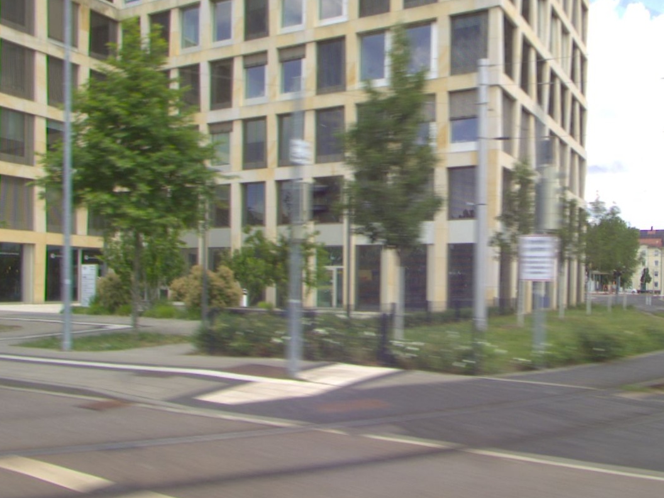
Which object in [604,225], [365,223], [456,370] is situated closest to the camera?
[456,370]

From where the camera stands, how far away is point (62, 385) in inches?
349

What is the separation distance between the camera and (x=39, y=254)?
4075 cm

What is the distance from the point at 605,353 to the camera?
37.5ft

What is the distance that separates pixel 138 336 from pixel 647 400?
1242cm

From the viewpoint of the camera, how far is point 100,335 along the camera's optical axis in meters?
17.0

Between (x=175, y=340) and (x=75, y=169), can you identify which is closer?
(x=175, y=340)

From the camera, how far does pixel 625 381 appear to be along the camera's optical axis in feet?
28.2

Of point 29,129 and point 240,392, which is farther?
point 29,129

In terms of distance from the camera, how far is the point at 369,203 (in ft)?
43.0

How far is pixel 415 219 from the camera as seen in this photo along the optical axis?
40.5 ft

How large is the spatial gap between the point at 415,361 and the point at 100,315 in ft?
54.2

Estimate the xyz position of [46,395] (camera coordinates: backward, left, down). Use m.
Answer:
(-8.13, 3.42, 1.73)

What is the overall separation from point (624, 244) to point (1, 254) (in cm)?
4064

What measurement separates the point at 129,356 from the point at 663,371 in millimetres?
9344

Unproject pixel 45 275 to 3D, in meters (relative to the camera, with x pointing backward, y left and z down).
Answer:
(-40.97, 17.10, 1.66)

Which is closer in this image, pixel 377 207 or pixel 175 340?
pixel 377 207

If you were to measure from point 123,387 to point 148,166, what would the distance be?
8668 mm

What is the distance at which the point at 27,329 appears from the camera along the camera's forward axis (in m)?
19.2

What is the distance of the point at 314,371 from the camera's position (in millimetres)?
9312

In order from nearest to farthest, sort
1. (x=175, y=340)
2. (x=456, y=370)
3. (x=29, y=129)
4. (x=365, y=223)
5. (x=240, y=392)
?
(x=240, y=392)
(x=456, y=370)
(x=365, y=223)
(x=175, y=340)
(x=29, y=129)

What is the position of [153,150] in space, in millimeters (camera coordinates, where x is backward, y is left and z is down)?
(-17468, 4579, -2471)

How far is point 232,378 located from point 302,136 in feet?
11.6
